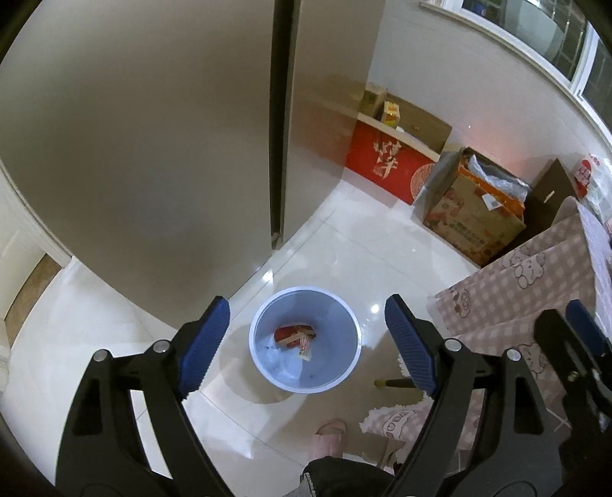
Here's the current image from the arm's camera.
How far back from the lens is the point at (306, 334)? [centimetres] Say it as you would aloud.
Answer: sixty-nine centimetres
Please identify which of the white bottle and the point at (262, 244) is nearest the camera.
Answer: not visible
